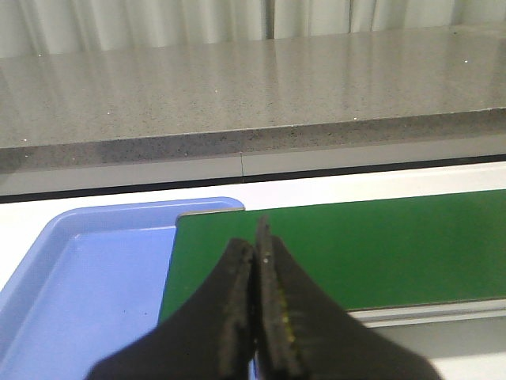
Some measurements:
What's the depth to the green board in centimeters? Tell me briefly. The camera is separated from the green board by 37.0 centimetres.
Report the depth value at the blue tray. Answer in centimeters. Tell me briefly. Along the camera's viewing axis, the blue tray is 45.1 centimetres out.
